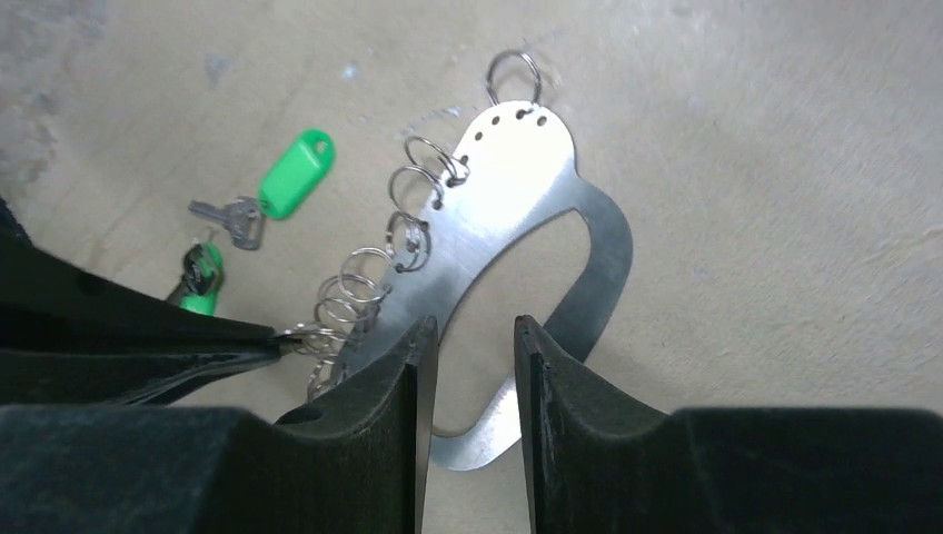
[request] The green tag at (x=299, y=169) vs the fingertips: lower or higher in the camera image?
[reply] Higher
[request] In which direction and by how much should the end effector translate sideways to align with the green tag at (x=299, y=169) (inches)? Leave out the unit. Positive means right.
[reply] -3.1
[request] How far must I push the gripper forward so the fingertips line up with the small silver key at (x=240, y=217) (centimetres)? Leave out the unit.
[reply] 8.4
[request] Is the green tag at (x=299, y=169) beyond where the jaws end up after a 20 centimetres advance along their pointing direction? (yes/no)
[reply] No
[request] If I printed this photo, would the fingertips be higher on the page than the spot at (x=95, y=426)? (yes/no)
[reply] Yes
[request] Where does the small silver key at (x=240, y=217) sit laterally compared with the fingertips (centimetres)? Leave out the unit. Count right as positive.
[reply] -11.4
